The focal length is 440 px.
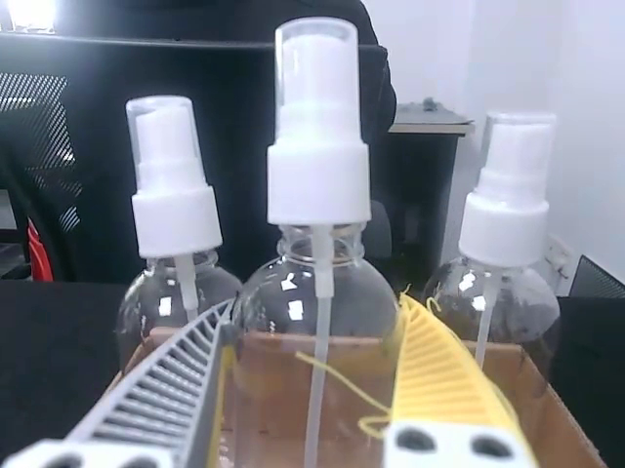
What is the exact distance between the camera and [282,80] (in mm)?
109

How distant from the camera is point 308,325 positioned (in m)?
0.10

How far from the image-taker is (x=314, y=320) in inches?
4.11

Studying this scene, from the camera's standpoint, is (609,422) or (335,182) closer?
(335,182)

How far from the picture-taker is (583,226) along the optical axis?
126.7 cm

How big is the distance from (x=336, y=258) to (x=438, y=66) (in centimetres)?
165.0

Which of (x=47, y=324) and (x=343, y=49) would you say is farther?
(x=47, y=324)

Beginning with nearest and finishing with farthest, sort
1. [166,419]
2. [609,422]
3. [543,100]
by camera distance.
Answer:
1. [166,419]
2. [609,422]
3. [543,100]

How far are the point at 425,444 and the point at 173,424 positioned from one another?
4.6 centimetres

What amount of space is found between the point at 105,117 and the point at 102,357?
0.896ft

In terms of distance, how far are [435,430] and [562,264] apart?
5.036 ft

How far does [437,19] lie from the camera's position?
1.54m

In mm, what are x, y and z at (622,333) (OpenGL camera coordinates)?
(207, -69, -286)

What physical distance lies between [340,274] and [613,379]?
225 mm

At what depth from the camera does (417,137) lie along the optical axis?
1465 millimetres

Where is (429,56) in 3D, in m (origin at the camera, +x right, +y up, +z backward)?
(0.453, 0.610, -1.583)

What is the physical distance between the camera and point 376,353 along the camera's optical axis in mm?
107

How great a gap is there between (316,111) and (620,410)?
0.23 m

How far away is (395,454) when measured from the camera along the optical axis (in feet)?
0.22

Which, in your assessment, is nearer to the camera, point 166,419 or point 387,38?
point 166,419

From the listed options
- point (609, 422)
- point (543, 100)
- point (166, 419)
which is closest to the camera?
point (166, 419)

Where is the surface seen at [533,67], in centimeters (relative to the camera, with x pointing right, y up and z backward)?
(74.3, 51.3, -142.8)

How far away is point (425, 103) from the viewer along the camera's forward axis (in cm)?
164.2
